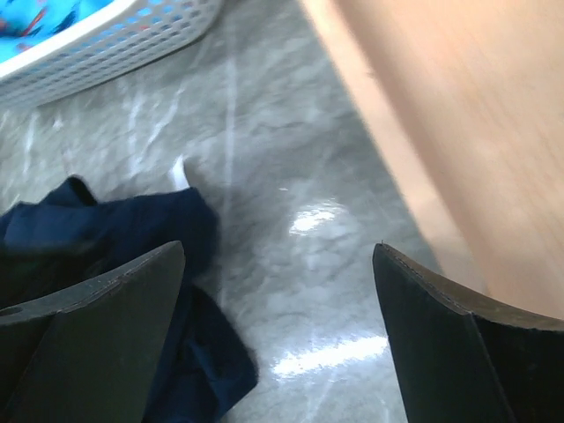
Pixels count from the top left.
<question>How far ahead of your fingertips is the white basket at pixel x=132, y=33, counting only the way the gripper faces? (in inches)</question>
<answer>6.9 in</answer>
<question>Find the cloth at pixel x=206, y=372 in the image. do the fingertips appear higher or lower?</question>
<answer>higher</answer>
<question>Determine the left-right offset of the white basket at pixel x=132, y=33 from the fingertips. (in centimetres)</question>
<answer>left 10.9 cm</answer>
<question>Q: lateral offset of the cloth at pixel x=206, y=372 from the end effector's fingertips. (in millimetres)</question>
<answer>left 52 mm</answer>
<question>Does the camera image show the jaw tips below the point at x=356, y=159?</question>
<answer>yes</answer>
